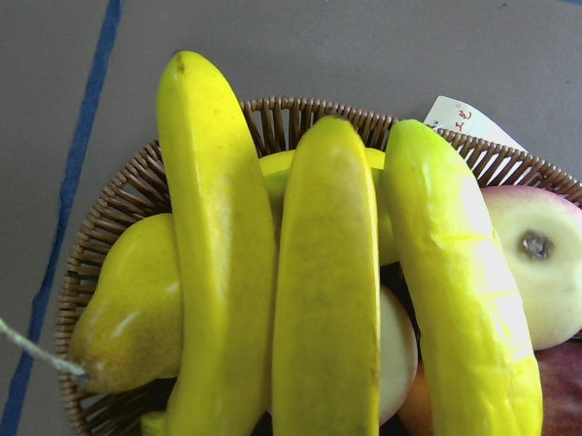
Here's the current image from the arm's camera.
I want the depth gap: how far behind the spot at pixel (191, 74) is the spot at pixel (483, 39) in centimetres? The difference in camera distance, the spot at pixel (483, 39) minus the spot at pixel (191, 74), is 10.2 centimeters.
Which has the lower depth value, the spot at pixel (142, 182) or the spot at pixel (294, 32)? Of the two, the spot at pixel (142, 182) and the spot at pixel (294, 32), the one nearest the camera is the spot at pixel (142, 182).
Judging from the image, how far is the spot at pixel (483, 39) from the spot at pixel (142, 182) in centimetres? From the spot at pixel (483, 39) to the spot at pixel (142, 182) it is 23.1 centimeters.
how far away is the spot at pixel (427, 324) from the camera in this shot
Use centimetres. The spot at pixel (427, 324) lies at roughly 17.1 centimeters from the camera.
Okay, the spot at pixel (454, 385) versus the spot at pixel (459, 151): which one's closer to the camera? Between the spot at pixel (459, 151) and the spot at pixel (454, 385), the nearer to the camera turns out to be the spot at pixel (454, 385).
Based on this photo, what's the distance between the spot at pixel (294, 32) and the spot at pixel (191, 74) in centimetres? The actual distance between the spot at pixel (294, 32) and the spot at pixel (191, 74) is close to 12.1 centimeters.
